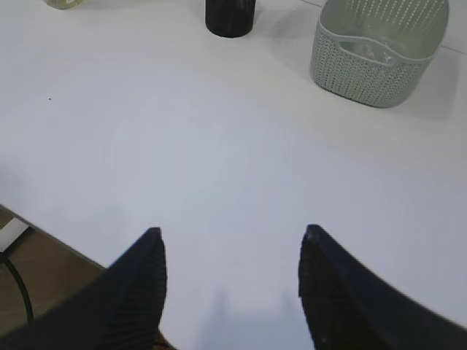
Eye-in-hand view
Question: Need the left-right offset of the basket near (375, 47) wrt the fingertips. Report lengths in millimeters.
Answer: right by 177

Question: Compute the up-down displacement of the basket from the gripper's pointing axis in the gripper's own frame. Report lengths in millimeters.
Answer: up by 20

Question: How much further along its pointing direction must the tool tip go to reach the level of the basket? Report lengths in millimeters.
Answer: 341

